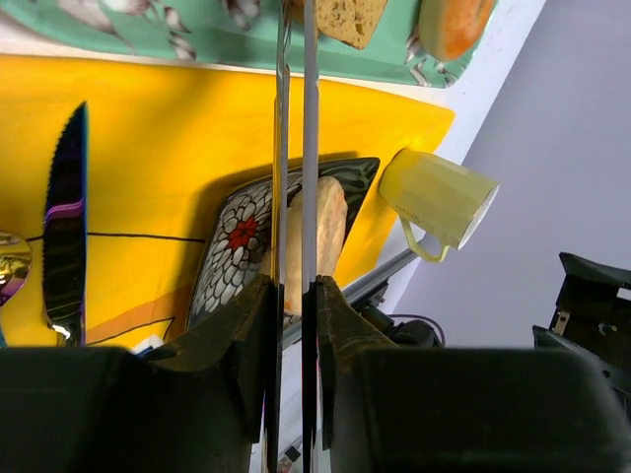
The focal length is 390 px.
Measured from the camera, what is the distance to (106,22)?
14.4 centimetres

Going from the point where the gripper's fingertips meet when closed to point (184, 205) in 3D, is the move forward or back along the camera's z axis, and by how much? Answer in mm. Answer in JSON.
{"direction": "forward", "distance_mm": 75}

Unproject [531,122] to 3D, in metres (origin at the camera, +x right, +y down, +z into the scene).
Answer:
(0.400, -0.210, 0.685)

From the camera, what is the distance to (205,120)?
0.663 feet

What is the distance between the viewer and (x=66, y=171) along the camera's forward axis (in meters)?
0.161

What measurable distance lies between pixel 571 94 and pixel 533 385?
2.583ft

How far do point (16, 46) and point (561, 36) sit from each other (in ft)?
2.503

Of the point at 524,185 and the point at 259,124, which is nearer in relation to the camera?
the point at 259,124

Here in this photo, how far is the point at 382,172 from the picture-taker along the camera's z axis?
431 mm

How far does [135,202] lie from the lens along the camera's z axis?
7.74 inches

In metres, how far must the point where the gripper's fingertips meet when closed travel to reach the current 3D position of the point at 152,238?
0.109

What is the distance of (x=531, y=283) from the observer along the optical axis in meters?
0.776

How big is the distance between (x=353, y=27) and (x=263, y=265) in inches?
7.27

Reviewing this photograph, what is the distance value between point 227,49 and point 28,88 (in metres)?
0.091

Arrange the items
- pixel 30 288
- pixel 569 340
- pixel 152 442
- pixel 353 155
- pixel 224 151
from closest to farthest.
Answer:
pixel 152 442 < pixel 30 288 < pixel 224 151 < pixel 353 155 < pixel 569 340

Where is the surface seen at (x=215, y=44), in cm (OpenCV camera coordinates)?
(-4.4, -9.4, 18.4)

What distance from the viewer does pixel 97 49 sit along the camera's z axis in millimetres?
146

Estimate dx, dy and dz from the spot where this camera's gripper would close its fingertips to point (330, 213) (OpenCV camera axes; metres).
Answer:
(0.022, -0.037, 0.138)

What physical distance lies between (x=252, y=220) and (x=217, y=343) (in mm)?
194

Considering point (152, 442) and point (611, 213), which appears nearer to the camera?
point (152, 442)

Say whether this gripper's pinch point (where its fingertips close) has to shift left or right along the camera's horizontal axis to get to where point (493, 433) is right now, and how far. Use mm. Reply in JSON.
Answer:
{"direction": "right", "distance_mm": 20}

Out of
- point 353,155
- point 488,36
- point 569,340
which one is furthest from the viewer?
point 488,36

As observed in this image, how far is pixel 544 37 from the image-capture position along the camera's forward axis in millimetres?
636

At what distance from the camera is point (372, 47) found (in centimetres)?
28.9

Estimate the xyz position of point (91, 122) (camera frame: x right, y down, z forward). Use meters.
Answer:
(-0.089, -0.049, 0.158)

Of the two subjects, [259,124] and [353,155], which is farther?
[353,155]

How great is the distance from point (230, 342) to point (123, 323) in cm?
18.7
